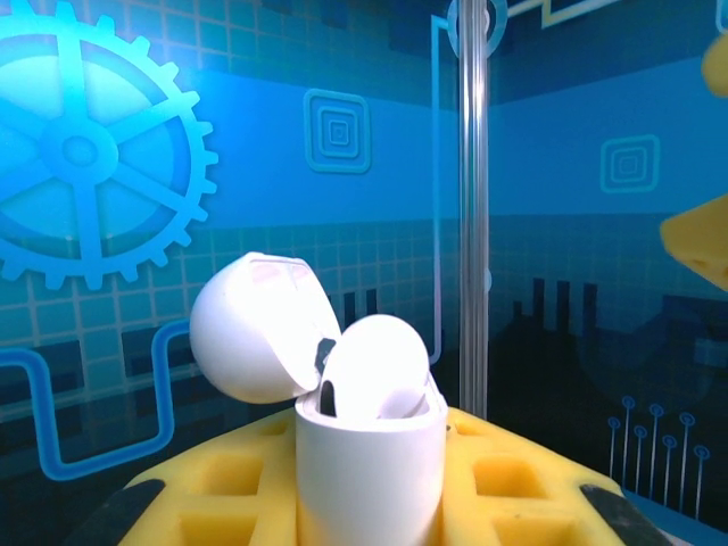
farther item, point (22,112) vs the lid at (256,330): Point (22,112).
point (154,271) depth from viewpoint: 513 mm.
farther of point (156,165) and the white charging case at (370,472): Point (156,165).
